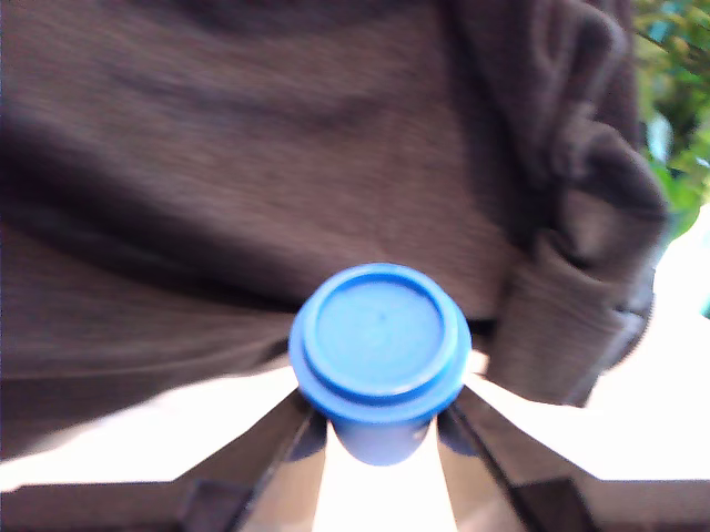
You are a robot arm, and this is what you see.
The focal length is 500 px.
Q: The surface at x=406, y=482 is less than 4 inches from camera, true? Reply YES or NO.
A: NO.
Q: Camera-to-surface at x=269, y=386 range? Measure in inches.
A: Depth: 10.6 inches.
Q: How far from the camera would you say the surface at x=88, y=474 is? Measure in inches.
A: Depth: 8.0 inches.
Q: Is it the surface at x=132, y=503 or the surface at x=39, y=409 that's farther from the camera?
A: The farther one is the surface at x=39, y=409.
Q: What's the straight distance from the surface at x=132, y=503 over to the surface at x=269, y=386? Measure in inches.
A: Straight line: 8.6 inches.
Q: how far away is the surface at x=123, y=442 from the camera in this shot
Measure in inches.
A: 8.6 inches or so.
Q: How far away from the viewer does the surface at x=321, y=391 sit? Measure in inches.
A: Maybe 3.4 inches.
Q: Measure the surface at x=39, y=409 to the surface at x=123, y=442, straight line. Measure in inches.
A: 1.5 inches
